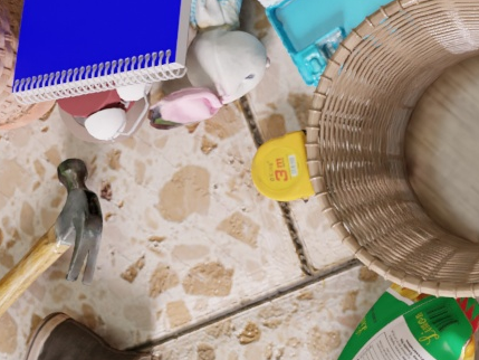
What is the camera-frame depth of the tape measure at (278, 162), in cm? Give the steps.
Opposite edges: (287, 133), (287, 202)
True size across the view ~ 6.6 cm
Size in the image = 202 - 133 = 69 px
Focal length ~ 1020 px
Distance from the camera = focal length * true size / size in the image = 1020 * 6.6 / 69 = 97.6 cm
